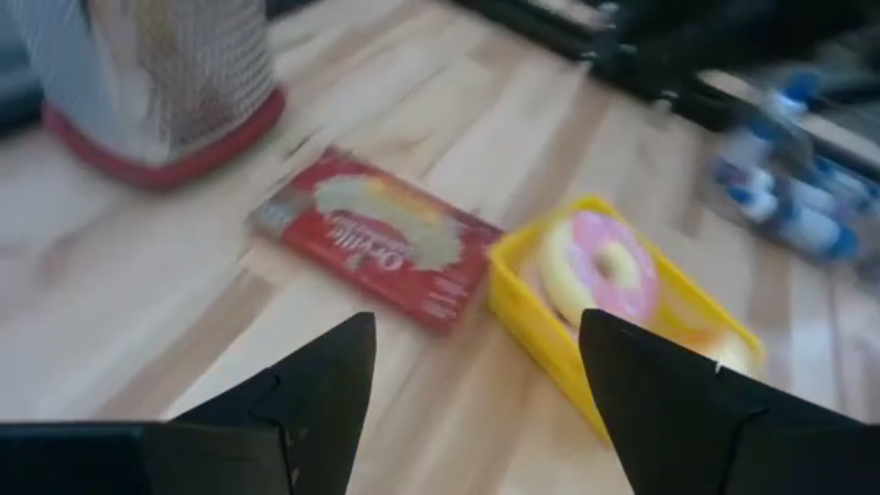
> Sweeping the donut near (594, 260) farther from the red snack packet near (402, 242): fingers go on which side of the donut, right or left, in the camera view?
left
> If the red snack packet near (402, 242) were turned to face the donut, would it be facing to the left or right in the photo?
right
